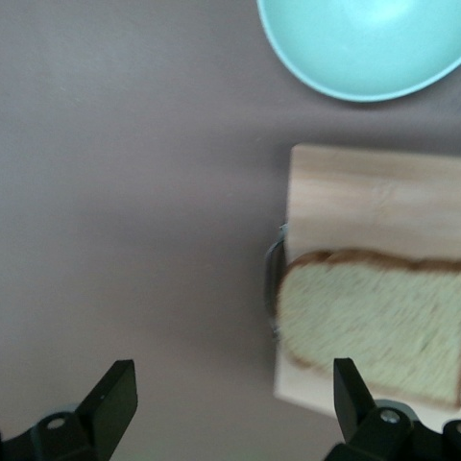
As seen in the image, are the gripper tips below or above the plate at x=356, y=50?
below
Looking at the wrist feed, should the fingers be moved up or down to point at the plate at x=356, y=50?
up
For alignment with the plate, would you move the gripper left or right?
right
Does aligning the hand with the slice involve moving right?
yes
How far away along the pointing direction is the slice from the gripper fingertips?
4.2 inches
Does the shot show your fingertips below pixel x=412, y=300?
yes
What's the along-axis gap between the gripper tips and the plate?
3.6 inches
